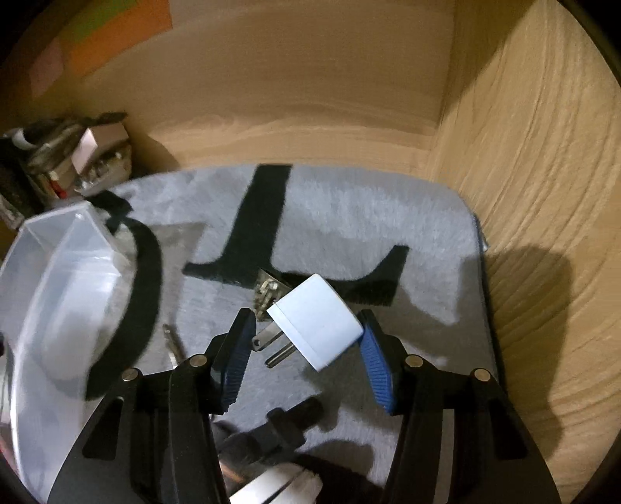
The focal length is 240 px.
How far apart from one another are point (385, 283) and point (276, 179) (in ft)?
0.486

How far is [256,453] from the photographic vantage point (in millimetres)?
95

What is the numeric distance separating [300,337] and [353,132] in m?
0.255

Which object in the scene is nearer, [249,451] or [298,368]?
[249,451]

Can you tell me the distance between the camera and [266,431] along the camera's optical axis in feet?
0.332

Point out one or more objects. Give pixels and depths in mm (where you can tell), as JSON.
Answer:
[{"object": "white plug adapter", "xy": [316, 322], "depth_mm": 101}, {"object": "bin", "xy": [58, 271]}, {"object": "mat", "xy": [349, 217], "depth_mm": 200}]

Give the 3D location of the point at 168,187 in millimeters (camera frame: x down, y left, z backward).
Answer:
(-84, 161, -245)

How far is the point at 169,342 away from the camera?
0.141 metres

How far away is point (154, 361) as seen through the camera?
13.1 centimetres

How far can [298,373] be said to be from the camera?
13.1 centimetres

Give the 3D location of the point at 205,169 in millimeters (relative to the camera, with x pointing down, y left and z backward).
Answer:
(-107, 119, -261)

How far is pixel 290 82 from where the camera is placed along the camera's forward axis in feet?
0.713

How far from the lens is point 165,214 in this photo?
0.712ft

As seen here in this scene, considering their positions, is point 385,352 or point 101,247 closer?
point 385,352

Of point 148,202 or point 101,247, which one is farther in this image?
point 148,202

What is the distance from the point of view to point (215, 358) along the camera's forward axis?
0.077 metres

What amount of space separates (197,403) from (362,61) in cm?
30.1

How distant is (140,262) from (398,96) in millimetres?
321
